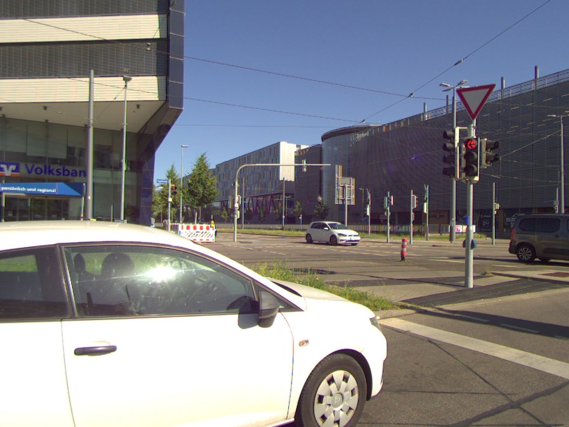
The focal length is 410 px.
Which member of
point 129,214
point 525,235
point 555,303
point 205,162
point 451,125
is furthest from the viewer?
point 205,162

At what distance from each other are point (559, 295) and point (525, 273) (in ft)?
8.19

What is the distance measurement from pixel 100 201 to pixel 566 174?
61388 millimetres

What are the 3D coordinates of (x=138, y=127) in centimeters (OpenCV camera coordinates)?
(-1195, -672, 3276)

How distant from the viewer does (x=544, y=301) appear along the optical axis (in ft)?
24.7

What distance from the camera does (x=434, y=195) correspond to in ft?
258

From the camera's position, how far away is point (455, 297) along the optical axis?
25.0 feet

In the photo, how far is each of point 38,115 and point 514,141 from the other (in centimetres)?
7080

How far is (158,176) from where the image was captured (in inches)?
882

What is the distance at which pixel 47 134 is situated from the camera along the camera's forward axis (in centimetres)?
3048

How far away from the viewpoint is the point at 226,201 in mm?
27865

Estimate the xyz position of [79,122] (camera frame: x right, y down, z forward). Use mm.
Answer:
(-15866, -6771, 30933)

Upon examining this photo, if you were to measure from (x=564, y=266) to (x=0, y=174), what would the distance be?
110 ft

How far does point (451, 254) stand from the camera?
17610 millimetres

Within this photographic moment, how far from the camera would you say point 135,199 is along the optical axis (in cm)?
3328

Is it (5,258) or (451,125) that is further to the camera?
(451,125)

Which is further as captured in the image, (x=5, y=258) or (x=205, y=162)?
(x=205, y=162)

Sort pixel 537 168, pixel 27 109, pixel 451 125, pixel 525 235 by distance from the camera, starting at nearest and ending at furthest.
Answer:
pixel 451 125
pixel 525 235
pixel 27 109
pixel 537 168

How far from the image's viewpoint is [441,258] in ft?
49.3

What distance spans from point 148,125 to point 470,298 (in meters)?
29.4

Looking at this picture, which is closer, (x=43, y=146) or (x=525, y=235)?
(x=525, y=235)

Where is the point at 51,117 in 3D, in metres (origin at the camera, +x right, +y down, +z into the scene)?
(-17.18, -6.81, 29.45)

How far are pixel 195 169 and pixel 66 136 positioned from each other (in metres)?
10.3
